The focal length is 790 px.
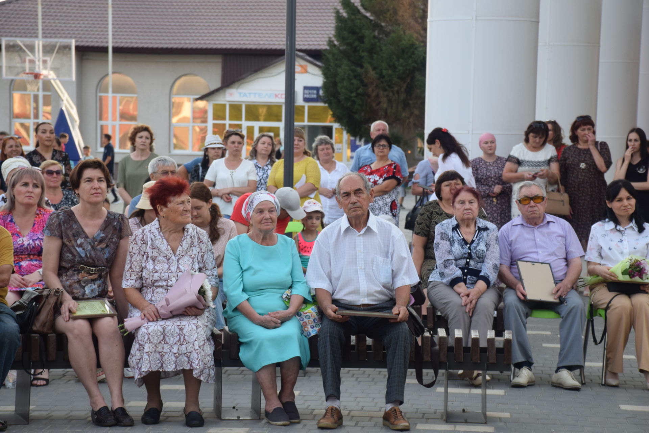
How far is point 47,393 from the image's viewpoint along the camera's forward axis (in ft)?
19.0

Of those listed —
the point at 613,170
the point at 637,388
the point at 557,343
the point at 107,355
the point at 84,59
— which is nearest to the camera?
the point at 107,355

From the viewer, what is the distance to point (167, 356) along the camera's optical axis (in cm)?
496

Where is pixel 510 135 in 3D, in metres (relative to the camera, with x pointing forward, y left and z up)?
(9.55, -2.24, 0.97)

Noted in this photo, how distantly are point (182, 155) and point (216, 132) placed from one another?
2047 mm

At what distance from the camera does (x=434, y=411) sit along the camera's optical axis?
5.42m

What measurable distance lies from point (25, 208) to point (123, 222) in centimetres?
99

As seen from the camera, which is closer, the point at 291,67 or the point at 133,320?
the point at 133,320

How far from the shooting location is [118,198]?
78.9ft

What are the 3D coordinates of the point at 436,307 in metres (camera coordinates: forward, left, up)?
(6.16, -0.87, -0.70)

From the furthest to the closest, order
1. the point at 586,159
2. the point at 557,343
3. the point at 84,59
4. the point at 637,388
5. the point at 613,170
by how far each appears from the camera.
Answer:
the point at 84,59, the point at 613,170, the point at 586,159, the point at 557,343, the point at 637,388

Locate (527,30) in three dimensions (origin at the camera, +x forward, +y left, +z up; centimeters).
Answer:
(946, -242, 222)

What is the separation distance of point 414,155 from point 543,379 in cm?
3024

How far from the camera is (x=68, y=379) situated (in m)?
6.20

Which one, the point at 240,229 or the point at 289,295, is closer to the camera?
the point at 289,295

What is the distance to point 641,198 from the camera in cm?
987

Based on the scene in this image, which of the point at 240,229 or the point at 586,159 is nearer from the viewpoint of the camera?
the point at 240,229

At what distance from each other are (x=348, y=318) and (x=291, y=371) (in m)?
0.50

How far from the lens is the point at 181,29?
120ft

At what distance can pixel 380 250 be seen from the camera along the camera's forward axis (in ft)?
17.6

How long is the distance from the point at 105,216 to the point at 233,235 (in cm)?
123

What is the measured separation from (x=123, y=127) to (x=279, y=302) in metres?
32.9

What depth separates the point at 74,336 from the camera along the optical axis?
16.5 ft
